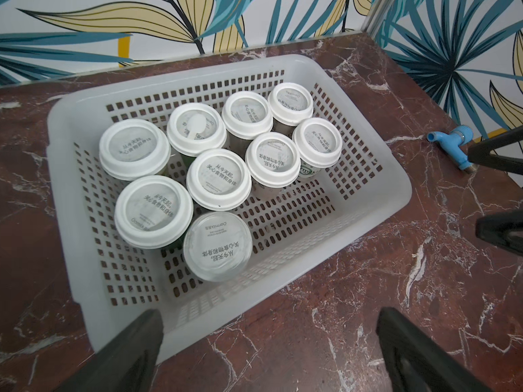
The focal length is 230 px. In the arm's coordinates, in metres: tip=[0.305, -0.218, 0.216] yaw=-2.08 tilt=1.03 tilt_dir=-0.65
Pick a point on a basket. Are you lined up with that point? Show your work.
Basket: pixel (397, 184)
Spot straight below the gripper: (230, 328)
Gap right in the image ≈ 0.185 m
Gap up in the image ≈ 0.145 m
Image right, in the arm's axes = (cos(yaw), sin(yaw)) = (cos(-2.08), sin(-2.08)) = (-0.487, -0.873)
Image up, in the arm's axes = (-sin(yaw), cos(yaw)) = (0.873, -0.487)
Move = gap right × image right + gap up × image up = 0.185 × (-0.487, -0.873) + 0.145 × (0.873, -0.487) = (0.036, -0.232) m
Target = tip + move = (0.305, -0.218) + (0.036, -0.232) = (0.341, -0.450) m
Distance to move = √(0.036² + (-0.232)²) = 0.235 m
Lined up (within 0.02 m)? 0.235 ≥ 0.02, so no
